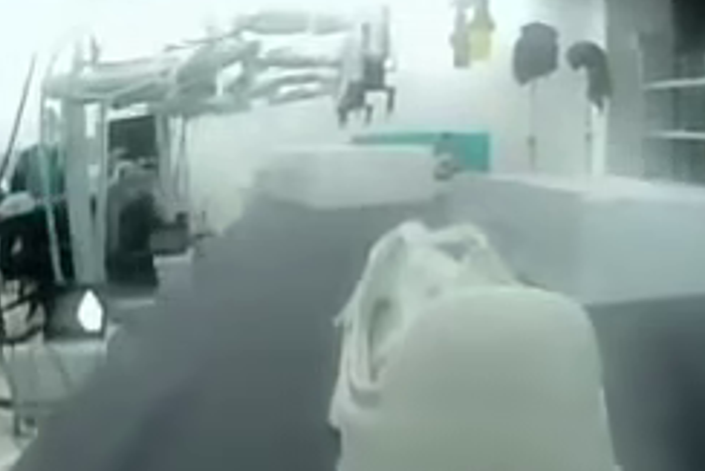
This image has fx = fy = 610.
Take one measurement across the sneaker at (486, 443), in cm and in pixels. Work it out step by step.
Actual size ≈ 6.6 cm
Edge pixels: (339, 443), (611, 443)
Apparent size = 611 - 339 = 272 px
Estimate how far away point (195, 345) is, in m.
0.450
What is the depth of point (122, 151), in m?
3.838
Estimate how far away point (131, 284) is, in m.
2.346
